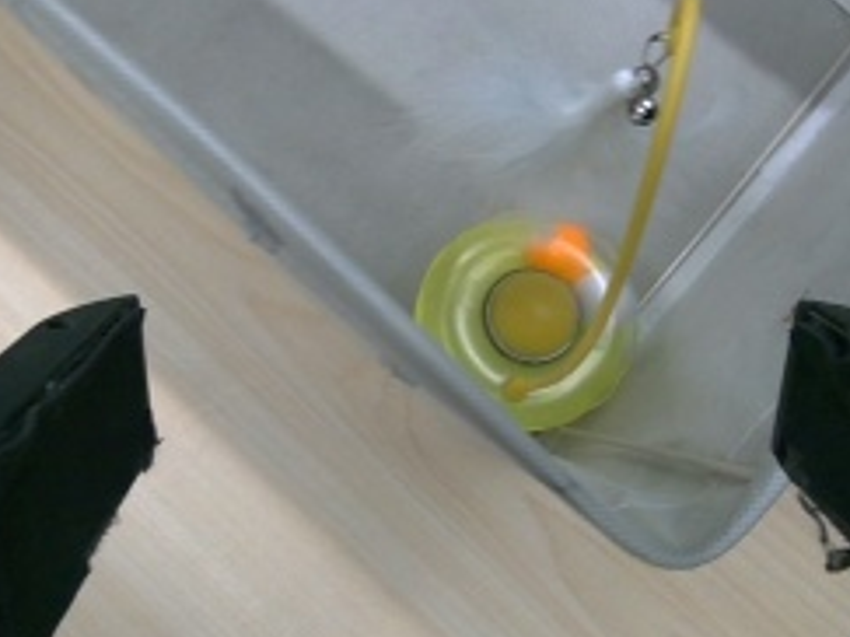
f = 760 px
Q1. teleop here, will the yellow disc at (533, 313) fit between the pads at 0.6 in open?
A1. no

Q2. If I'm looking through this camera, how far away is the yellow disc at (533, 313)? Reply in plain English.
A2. Roughly 12 in.

